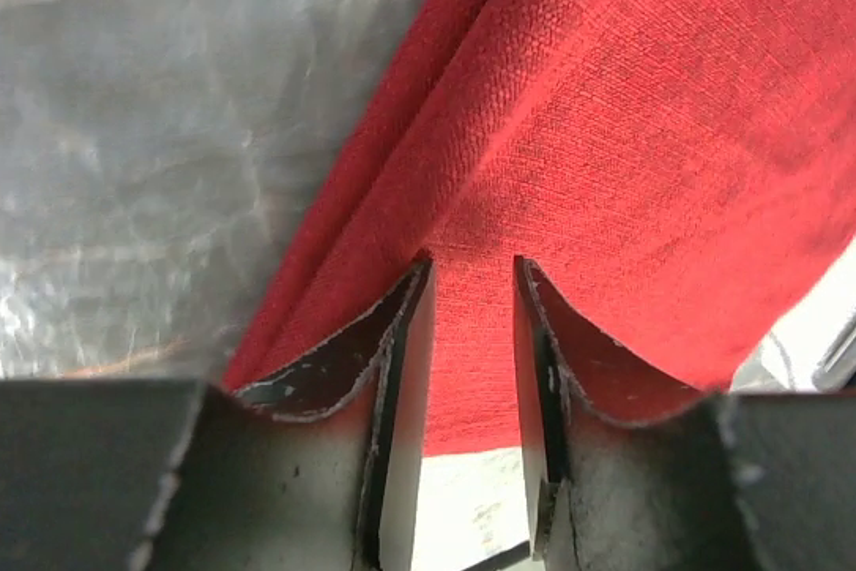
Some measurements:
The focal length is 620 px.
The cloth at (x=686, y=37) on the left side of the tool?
No
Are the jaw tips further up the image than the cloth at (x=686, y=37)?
No.
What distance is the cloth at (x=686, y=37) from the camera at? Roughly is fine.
Depth: 149 mm.
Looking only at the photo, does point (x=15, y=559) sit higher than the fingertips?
No.
